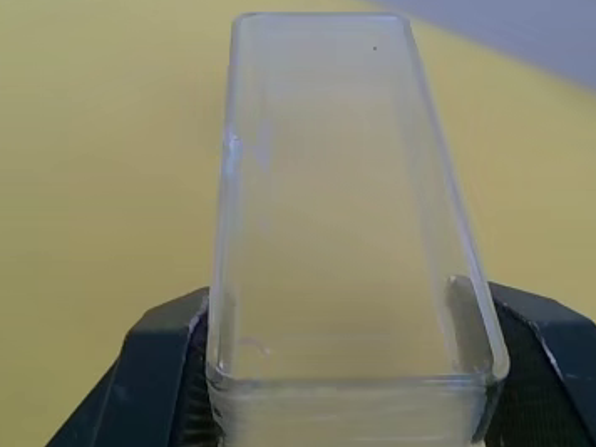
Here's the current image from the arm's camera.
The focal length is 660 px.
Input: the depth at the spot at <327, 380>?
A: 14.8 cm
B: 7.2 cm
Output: B
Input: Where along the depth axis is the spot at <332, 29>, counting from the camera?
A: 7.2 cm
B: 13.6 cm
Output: B
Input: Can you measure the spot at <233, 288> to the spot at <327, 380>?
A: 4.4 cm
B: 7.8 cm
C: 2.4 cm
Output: C
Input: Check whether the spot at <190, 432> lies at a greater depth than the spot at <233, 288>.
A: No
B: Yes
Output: A
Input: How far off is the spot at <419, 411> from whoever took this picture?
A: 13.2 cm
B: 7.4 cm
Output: B
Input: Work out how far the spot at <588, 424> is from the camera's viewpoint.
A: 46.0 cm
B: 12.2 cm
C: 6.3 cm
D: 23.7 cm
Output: C
